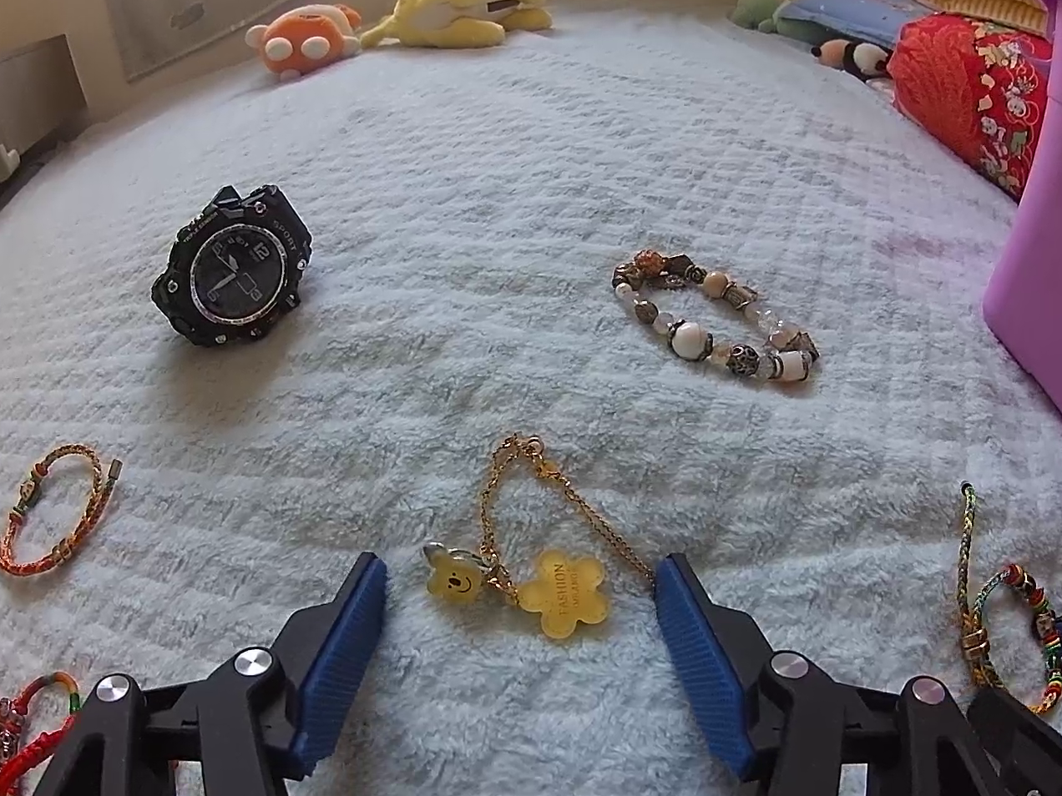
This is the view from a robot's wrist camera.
Can you tell me whether the translucent yellow flower tag or the chunky black sport watch is smaller in real life?
translucent yellow flower tag
The chunky black sport watch is the target. Which way does the small yellow bear charm have to move in the image to reach it, right or left?
left
Can you tell me if the translucent yellow flower tag is right or left of the chunky black sport watch in this shot?
right
